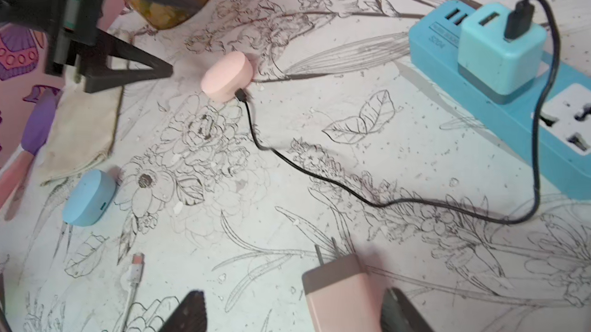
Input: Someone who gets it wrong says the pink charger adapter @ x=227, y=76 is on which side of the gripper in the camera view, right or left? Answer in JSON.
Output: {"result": "right"}
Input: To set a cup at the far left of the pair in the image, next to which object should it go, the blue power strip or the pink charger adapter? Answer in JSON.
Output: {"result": "the pink charger adapter"}
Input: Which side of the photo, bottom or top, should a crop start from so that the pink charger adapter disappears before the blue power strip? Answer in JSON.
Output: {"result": "top"}
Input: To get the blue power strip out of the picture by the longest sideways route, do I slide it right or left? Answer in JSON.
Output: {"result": "left"}
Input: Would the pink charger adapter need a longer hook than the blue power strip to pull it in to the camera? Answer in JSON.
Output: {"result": "yes"}
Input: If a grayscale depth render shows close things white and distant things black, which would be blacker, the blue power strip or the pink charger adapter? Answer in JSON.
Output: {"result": "the pink charger adapter"}
